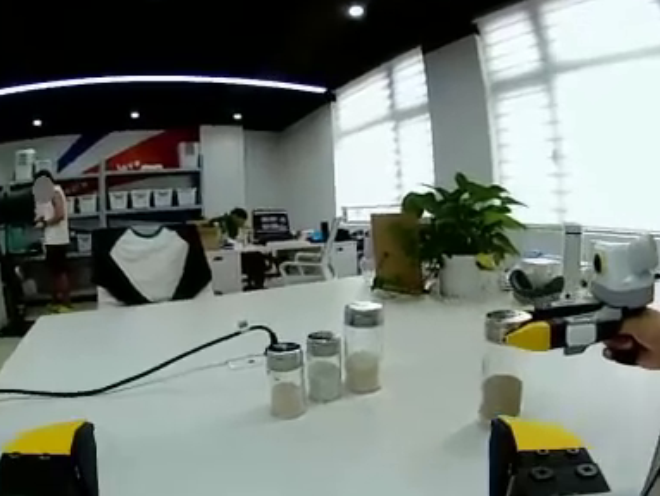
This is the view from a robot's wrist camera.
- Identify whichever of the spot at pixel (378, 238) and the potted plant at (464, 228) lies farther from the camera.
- The spot at pixel (378, 238).
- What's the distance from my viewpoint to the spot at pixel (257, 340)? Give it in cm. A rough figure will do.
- Roughly 71 centimeters.
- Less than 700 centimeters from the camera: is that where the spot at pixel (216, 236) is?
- Yes.
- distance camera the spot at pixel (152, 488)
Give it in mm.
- Roughly 255 millimeters.
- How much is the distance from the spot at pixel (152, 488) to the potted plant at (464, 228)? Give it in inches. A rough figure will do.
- Roughly 38 inches.
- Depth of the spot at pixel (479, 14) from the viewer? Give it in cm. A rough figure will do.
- Roughly 234 centimeters.
